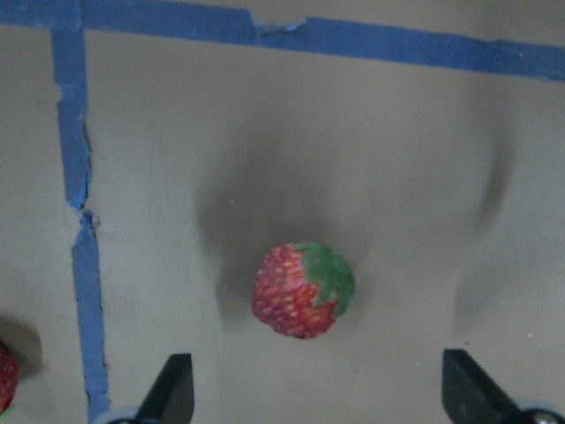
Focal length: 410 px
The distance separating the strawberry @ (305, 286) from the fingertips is 2.0in.
